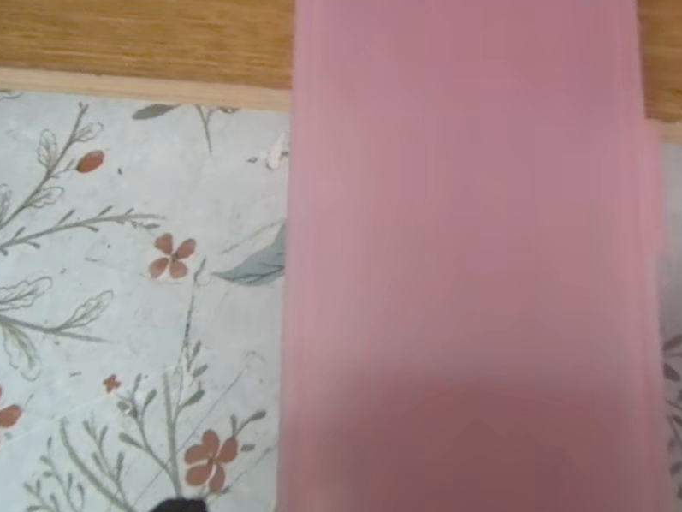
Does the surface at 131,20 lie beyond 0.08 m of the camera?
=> yes
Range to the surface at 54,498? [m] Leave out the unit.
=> 0.161
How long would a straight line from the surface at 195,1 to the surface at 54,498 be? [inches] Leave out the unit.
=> 4.8
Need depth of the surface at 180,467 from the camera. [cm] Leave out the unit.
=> 15.4
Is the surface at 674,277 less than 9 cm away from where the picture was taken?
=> no
